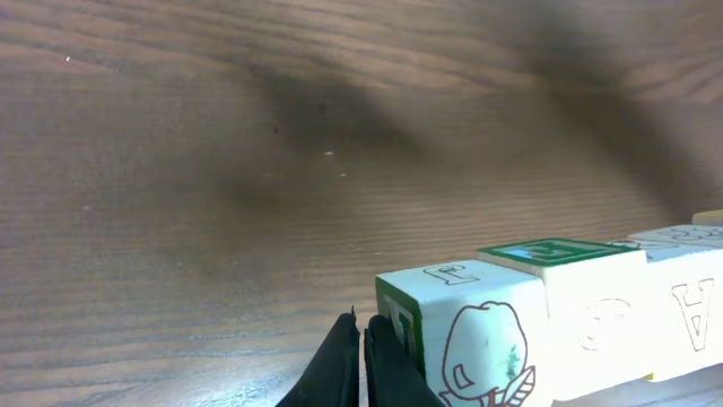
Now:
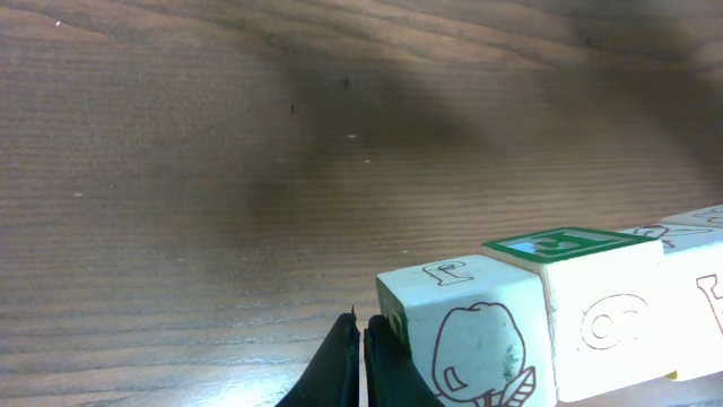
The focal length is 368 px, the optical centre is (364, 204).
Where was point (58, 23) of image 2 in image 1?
[67, 58]
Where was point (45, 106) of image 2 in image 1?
[57, 131]
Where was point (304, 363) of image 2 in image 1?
[292, 354]
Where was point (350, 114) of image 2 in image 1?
[327, 134]
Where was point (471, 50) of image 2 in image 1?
[431, 77]
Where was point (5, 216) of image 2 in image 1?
[21, 228]
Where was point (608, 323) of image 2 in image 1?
moved
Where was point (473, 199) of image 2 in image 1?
[437, 206]
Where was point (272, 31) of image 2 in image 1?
[257, 63]
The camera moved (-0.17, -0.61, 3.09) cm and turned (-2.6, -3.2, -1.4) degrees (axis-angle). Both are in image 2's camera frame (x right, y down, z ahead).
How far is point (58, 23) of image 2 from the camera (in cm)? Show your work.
Same point in image 1: (67, 58)
Lens distortion: small
Without the rotation = (67, 58) rotated by (2.6, 3.2, 1.4) degrees = (98, 38)
Shift in x = 98 − 58 = 40 px
Pixels from centre = 98 − 364 = -266 px
Depth = (focal length × move right − pixels from centre × move ahead) ÷ shift = (368 × (-0.17) − (-266) × 3.09) ÷ 40 = (-62.56 − (-821.94)) ÷ 40 = 759.38 ÷ 40 = 19.0 cm
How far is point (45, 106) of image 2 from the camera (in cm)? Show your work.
Same point in image 1: (57, 131)
Lens distortion: small
Without the rotation = (57, 131) rotated by (2.6, 3.2, 1.4) degrees = (89, 110)
Shift in x = 89 − 45 = 44 px
Pixels from centre = 89 − 364 = -275 px
Depth = (focal length × move right − pixels from centre × move ahead) ÷ shift = (368 × (-0.17) − (-275) × 3.09) ÷ 44 = (-62.56 − (-849.75)) ÷ 44 = 787.19 ÷ 44 = 17.9 cm
